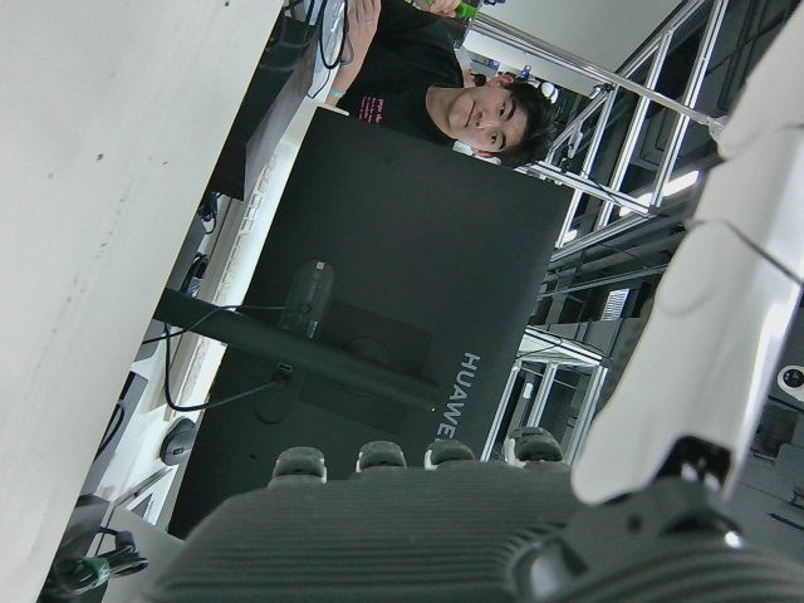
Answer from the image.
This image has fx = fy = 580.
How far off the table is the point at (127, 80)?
~0.0 centimetres

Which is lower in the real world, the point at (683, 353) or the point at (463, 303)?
the point at (683, 353)

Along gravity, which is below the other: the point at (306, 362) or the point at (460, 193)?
the point at (306, 362)

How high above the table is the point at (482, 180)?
~23.1 centimetres

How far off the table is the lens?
~16.2 centimetres

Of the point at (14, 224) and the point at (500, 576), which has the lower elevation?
the point at (14, 224)

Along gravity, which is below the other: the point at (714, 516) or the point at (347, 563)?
the point at (347, 563)

